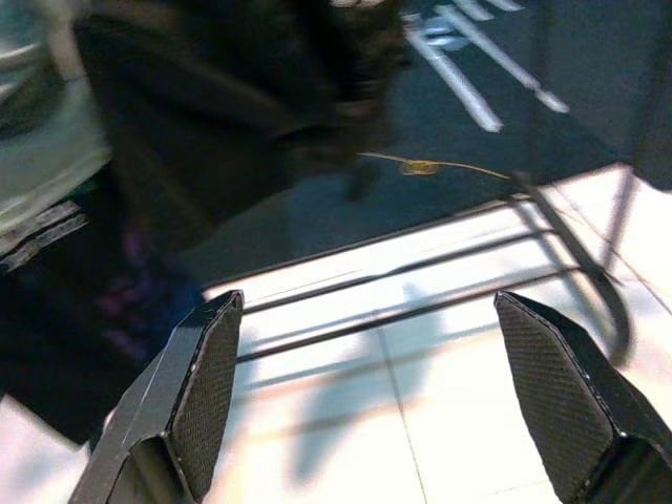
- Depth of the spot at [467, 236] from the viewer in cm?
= 91.2
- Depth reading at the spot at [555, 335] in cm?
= 8.8
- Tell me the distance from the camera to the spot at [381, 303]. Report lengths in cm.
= 85.0
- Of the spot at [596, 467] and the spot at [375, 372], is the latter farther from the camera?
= Yep
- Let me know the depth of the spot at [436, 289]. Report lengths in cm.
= 84.5
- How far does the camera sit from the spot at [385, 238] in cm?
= 95.9
